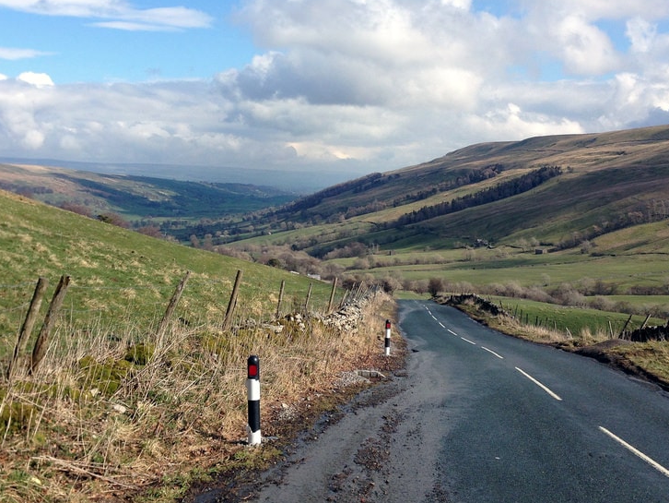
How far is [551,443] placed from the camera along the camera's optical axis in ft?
28.5

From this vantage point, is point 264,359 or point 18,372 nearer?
point 18,372

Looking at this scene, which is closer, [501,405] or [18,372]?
[18,372]

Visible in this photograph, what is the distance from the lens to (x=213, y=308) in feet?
85.2

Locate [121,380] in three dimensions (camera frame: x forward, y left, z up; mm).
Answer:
(8277, 3121, -1895)

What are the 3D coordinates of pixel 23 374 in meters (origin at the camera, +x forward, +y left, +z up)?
(7.46, 4.08, -1.61)

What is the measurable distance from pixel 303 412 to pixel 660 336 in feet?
63.3

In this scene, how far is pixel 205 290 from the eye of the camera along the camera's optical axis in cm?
3045

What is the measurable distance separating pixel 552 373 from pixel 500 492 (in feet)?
34.9

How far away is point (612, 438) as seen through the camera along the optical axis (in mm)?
8999

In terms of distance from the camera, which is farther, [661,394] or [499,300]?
[499,300]

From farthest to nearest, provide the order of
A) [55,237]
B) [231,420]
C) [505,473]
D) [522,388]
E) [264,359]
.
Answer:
[55,237] → [522,388] → [264,359] → [231,420] → [505,473]

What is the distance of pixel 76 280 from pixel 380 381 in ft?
54.7

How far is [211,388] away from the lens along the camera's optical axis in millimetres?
9171

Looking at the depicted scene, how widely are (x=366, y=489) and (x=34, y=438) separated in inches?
150

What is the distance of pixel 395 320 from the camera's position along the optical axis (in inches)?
1704

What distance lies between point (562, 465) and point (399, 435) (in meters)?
2.56

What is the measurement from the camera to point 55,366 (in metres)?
8.00

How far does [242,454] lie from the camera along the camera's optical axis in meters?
7.58

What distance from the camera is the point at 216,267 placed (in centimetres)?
4386

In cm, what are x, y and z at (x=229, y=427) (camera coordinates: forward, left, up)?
(851, 158, -267)

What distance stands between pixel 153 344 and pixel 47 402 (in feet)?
10.0

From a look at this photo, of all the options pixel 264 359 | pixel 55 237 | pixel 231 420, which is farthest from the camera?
pixel 55 237
